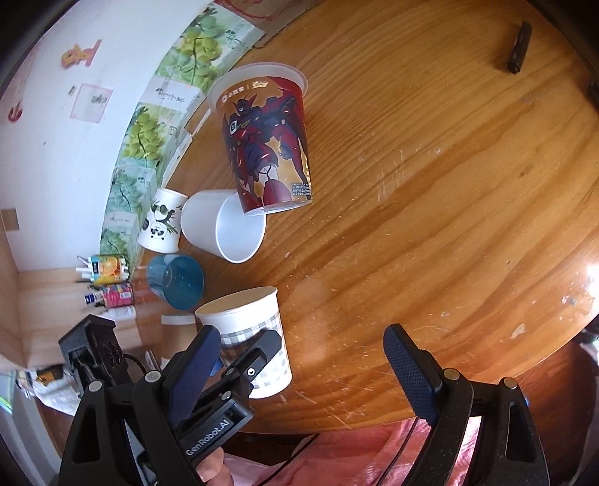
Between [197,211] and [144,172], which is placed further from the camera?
[144,172]

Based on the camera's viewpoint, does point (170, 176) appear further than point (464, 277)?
Yes

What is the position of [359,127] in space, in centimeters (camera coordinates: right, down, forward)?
(4.6, -11.1, 16.1)

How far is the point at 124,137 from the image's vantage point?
289 millimetres

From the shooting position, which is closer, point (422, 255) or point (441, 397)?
point (441, 397)

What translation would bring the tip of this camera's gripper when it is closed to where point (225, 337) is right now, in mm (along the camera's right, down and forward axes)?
(-57, 16, 25)

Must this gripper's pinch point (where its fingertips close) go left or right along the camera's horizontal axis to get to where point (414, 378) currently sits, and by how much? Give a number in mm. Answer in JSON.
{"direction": "right", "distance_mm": 43}

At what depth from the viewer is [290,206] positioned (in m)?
0.186

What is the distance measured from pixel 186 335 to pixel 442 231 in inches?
12.71

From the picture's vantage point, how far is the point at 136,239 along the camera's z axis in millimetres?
492

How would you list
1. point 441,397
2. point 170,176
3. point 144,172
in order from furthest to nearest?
point 144,172, point 170,176, point 441,397

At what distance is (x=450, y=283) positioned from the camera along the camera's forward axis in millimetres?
133

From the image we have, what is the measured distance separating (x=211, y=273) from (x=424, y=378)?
0.267 meters

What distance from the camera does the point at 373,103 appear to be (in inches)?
5.94

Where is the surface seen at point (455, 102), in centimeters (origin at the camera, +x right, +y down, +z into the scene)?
(11.5, -12.3, 11.3)

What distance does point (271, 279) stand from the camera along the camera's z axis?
22.1 centimetres

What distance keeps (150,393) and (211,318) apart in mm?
98

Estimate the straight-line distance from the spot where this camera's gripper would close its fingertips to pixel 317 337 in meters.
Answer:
0.073

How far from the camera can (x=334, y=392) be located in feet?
0.617

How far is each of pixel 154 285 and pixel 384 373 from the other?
29.8cm

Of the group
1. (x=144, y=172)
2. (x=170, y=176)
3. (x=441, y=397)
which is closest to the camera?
(x=441, y=397)

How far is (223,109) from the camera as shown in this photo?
14.0 cm

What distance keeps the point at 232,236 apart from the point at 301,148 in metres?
0.096

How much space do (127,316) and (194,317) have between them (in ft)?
1.411

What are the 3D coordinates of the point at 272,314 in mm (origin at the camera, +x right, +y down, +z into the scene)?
(-23, 37, 165)

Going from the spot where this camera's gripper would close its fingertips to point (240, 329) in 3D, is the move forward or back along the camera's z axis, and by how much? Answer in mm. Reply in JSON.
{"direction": "forward", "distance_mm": 24}

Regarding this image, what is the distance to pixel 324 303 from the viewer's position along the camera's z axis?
0.624 ft
